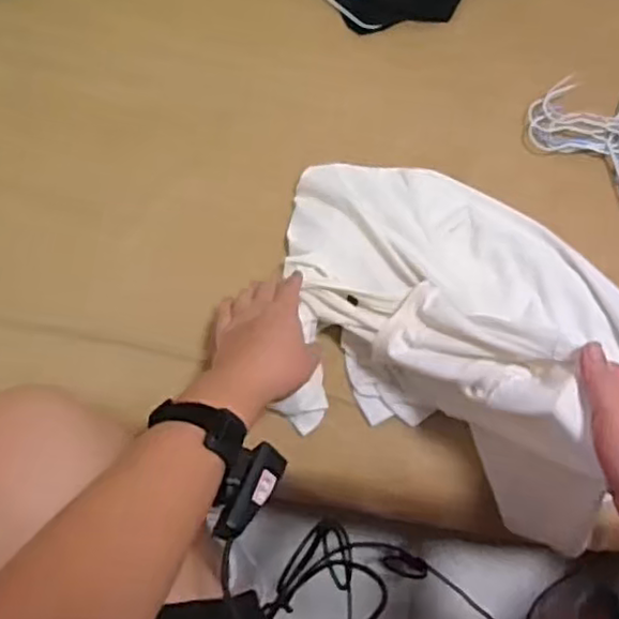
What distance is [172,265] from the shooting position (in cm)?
81.7

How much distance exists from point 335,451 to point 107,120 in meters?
0.485

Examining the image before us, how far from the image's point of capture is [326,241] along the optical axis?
2.515 ft

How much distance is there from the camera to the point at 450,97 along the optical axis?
83.7 cm

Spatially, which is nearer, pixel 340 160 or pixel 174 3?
pixel 340 160

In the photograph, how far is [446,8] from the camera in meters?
0.880

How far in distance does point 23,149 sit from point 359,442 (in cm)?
52.9

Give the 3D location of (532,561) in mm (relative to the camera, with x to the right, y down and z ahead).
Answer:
(329, 354, 1038)

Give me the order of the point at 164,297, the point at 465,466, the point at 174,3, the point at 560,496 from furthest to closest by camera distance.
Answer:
the point at 174,3
the point at 164,297
the point at 465,466
the point at 560,496

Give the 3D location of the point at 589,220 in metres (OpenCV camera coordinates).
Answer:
(0.332, -0.106, 0.769)

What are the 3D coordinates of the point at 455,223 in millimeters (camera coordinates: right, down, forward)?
(168, -100, 757)

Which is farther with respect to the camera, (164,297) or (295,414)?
(164,297)

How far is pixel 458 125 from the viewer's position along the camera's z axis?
824 millimetres

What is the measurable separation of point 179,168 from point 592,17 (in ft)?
1.946

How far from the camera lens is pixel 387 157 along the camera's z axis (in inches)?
32.06

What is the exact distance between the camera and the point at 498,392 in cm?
55.7

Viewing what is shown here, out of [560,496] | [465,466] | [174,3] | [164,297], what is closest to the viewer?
[560,496]

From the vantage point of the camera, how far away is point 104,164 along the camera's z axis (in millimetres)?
846

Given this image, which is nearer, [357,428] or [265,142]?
[357,428]

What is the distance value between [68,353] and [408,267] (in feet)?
1.326

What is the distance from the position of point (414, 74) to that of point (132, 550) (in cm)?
64.7

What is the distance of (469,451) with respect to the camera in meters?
0.713

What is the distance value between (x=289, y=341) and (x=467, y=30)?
524 mm
